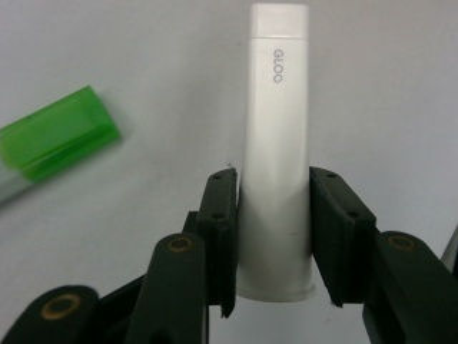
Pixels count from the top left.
If the white tube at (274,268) tows the green cap at (66,131) behind it, which way is the pair heading in the image, right or left?
Answer:
right
In a right-to-left scan of the image, is the green cap at (66,131) met after or before the midpoint?
Answer:
after
Considering only the green cap at (66,131) and the white tube, is the green cap at (66,131) in the foreground or the background?
Answer:
the background
When a scanner sweeps this picture from top to bottom, does it reach the white tube later than the green cap at (66,131)?
Answer:
yes
Assuming they are the same real size, which would fill more of this camera's frame, the green cap at (66,131) or the white tube?
Answer:
the white tube
